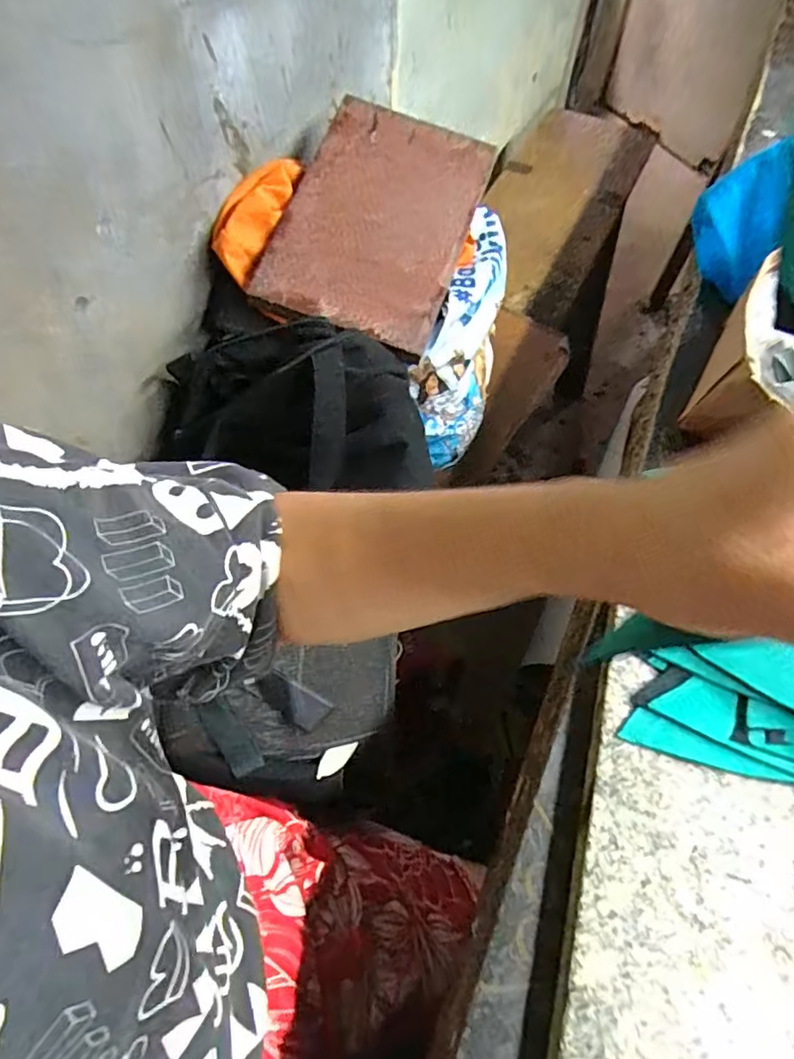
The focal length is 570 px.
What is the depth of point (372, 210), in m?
0.576
